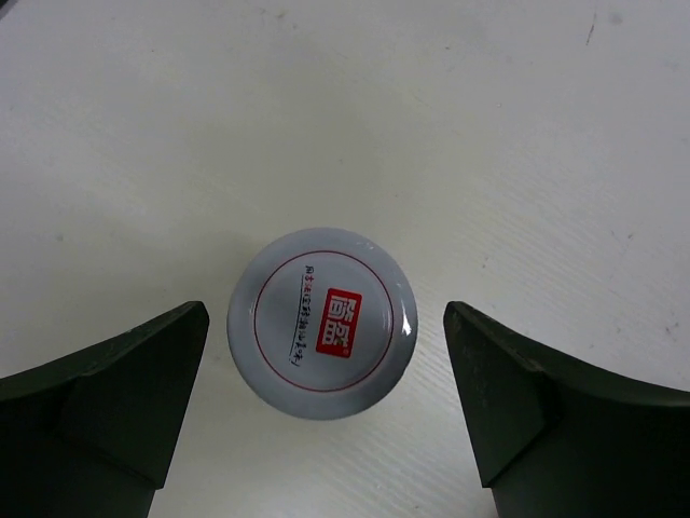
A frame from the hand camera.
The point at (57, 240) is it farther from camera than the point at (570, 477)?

Yes

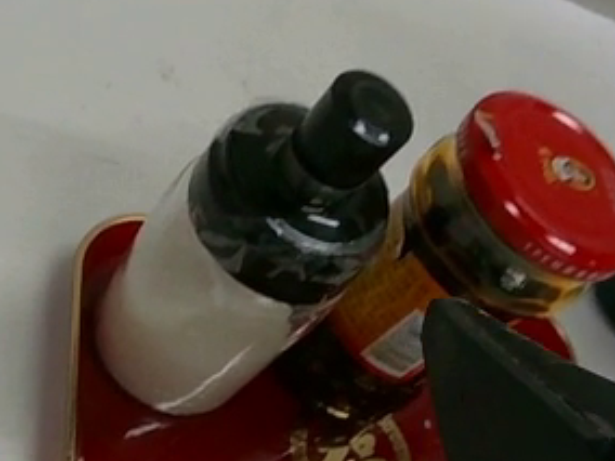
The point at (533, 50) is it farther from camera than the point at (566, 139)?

Yes

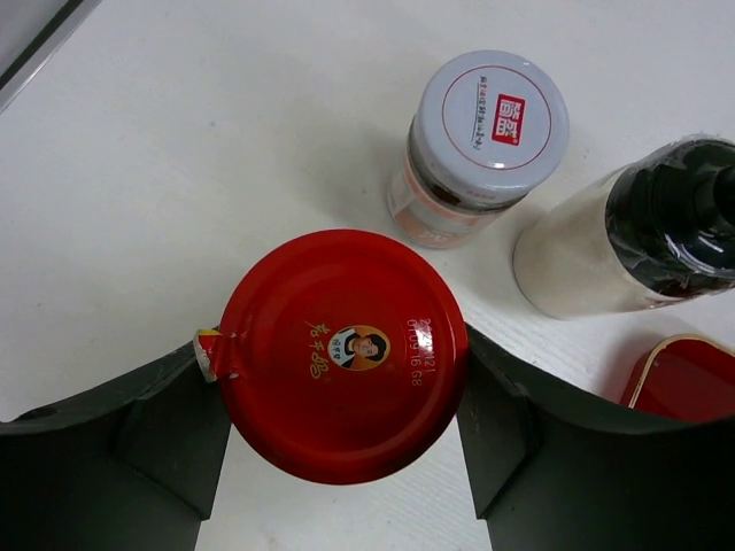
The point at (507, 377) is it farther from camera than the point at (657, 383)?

No

